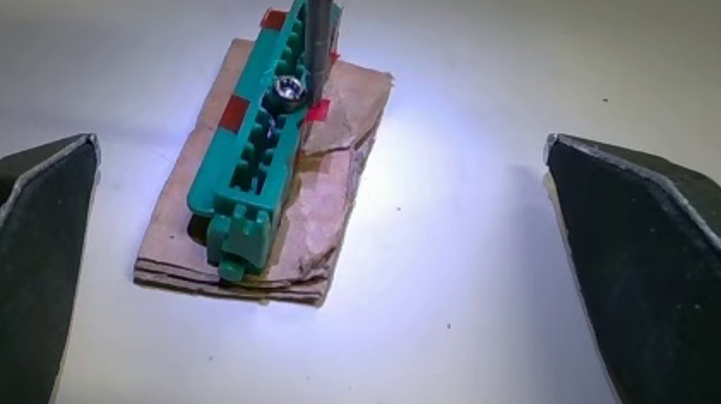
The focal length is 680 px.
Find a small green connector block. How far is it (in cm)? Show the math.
Position in the image: (244, 177)
Edges: (219, 125), (298, 147)
Size in the image = √((298 − 219)² + (147 − 125)²) = 82 px
True size ≈ 1.2 cm
Depth = focal length × true size ÷ size in the image = 680 × 1.2 ÷ 82 = 10.0 cm
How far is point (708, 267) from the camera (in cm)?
6.6
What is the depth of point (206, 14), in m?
0.137
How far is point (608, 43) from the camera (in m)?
0.134
